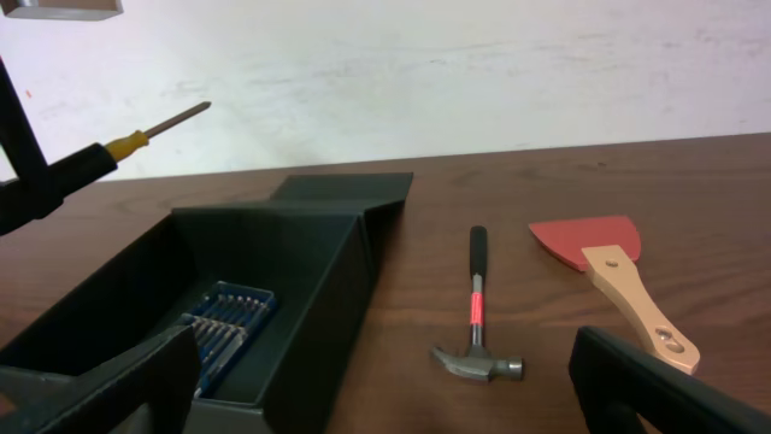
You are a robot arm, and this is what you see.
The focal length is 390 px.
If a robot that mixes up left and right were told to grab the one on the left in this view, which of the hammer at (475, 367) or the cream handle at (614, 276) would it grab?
the cream handle
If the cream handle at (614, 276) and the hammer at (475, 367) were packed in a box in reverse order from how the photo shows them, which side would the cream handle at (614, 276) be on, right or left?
left
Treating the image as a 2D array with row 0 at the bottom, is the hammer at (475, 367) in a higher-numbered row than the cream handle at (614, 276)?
no
